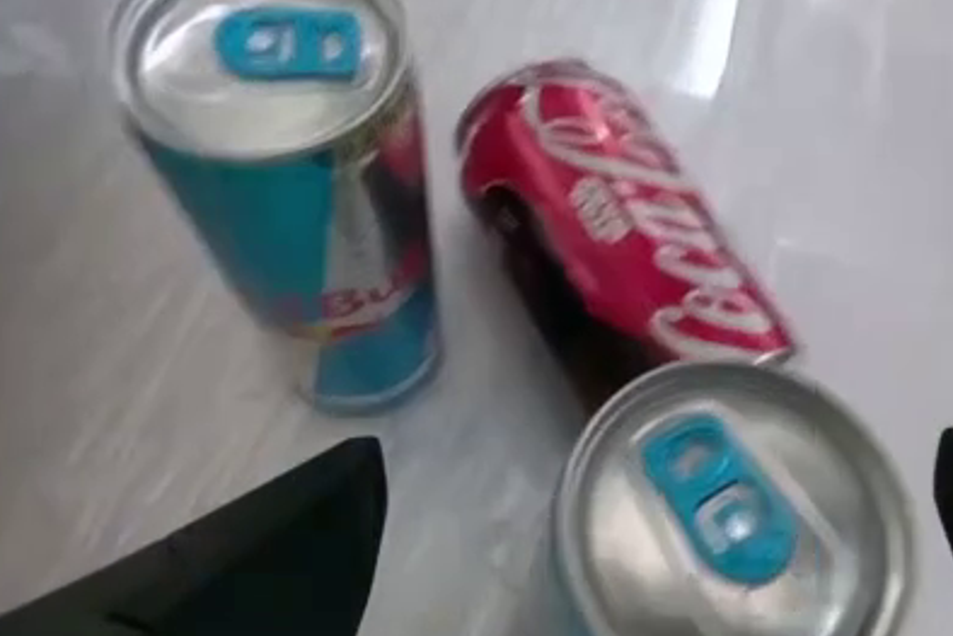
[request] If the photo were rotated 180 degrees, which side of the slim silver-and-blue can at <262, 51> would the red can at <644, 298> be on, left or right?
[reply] left
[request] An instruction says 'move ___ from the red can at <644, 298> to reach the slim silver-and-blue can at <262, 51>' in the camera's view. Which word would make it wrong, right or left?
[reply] right
